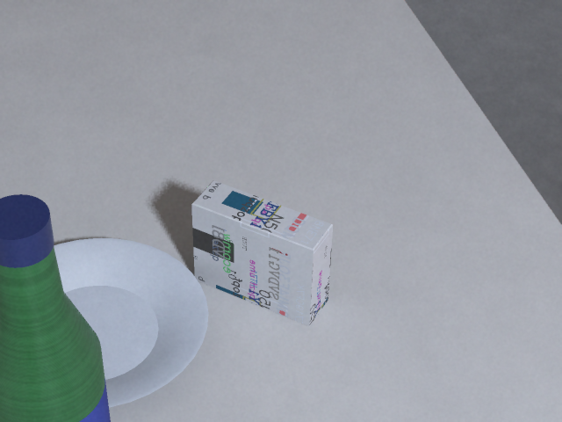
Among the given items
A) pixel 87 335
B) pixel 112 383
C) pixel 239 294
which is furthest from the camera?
pixel 239 294

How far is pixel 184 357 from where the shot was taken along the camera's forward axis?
744mm

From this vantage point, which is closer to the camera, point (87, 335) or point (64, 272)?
point (87, 335)

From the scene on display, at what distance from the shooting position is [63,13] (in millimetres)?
1067

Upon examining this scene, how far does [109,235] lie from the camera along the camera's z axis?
0.851 metres

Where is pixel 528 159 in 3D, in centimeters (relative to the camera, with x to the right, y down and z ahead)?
(40.7, -8.5, 193.9)

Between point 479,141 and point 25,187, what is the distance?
35.6 centimetres

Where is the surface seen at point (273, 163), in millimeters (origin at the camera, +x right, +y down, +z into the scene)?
(-6, -36, 914)

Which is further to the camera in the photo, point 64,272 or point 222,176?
point 222,176

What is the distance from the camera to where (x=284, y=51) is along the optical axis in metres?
1.029

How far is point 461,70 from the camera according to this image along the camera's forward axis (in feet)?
6.967

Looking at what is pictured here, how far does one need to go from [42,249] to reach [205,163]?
1.301ft

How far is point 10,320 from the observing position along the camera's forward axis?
1.790 feet

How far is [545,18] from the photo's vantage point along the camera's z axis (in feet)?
7.405

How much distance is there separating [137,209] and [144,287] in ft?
0.290

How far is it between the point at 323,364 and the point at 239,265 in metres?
0.087

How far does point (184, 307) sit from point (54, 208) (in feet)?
0.498

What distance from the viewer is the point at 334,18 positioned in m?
1.069

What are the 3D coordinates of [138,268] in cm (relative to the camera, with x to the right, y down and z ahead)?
(-9.8, 4.0, 81.0)

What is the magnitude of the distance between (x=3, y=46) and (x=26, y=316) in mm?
537

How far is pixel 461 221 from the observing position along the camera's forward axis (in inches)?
34.21

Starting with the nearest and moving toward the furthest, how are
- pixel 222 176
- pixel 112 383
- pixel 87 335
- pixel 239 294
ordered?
pixel 87 335
pixel 112 383
pixel 239 294
pixel 222 176
